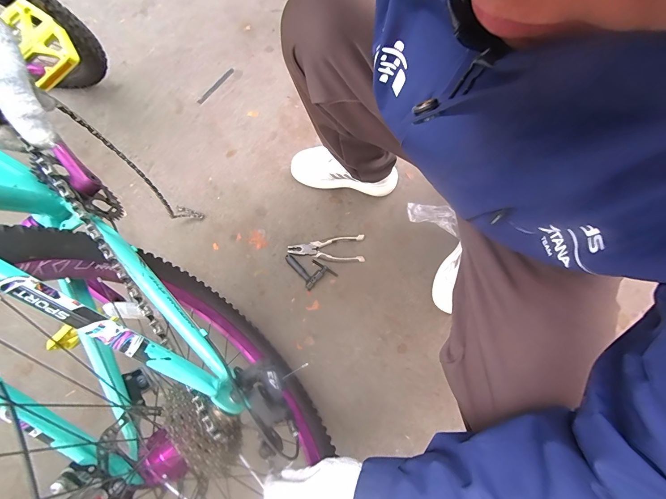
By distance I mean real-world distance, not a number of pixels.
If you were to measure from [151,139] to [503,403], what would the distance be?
1010 millimetres

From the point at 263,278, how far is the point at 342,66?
1.761 ft

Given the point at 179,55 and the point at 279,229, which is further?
the point at 179,55

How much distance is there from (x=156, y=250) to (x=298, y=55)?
0.624 m

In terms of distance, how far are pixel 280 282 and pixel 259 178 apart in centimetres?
29.9

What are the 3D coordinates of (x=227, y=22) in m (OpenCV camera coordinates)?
(-0.333, -0.718, 0.962)

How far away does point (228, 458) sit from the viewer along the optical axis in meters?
0.369

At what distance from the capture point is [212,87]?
0.912 metres

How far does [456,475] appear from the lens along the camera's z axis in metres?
0.283

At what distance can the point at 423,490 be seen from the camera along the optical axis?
288 mm

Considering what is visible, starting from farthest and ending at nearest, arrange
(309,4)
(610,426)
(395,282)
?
(395,282) > (309,4) > (610,426)

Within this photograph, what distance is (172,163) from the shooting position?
2.797ft

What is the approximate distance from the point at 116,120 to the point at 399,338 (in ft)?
3.262

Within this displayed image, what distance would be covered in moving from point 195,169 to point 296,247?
369 millimetres

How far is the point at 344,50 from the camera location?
0.362 m

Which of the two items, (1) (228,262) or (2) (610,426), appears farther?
(1) (228,262)

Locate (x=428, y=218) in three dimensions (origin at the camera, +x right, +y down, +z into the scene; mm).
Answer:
(246, -79, 790)

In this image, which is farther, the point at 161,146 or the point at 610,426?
the point at 161,146

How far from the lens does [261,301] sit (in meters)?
0.762

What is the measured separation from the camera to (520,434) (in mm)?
290

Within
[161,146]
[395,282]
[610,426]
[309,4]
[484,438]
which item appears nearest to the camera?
[610,426]

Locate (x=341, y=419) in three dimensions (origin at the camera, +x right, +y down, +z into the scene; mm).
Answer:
(19, 389, 697)

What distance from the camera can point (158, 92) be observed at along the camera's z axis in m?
0.908
